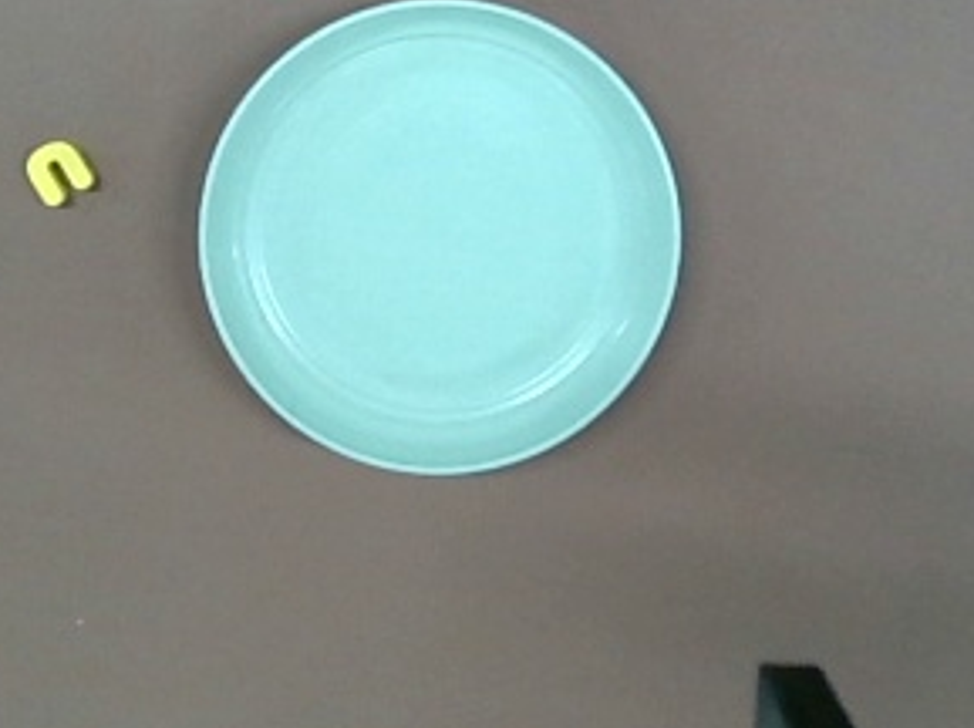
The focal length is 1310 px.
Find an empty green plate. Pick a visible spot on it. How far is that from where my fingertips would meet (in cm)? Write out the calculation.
Where the fingertips would meet: pixel (384, 692), depth ≈ 16.4 cm
Empty green plate: pixel (436, 234), depth ≈ 56.0 cm
Ahead = object depth - fingertip depth = 56.0 - 16.4 = 39.6 cm
Right of the fingertips ≈ -0.4 cm
Down from the fingertips ≈ -5.3 cm
Total distance = √(ahead² + right² + down²) = √(39.6² + (-0.4)² + (-5.3)²) = 40.0 cm
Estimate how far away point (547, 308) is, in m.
0.565
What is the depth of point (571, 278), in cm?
56.3
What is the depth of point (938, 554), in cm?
58.7
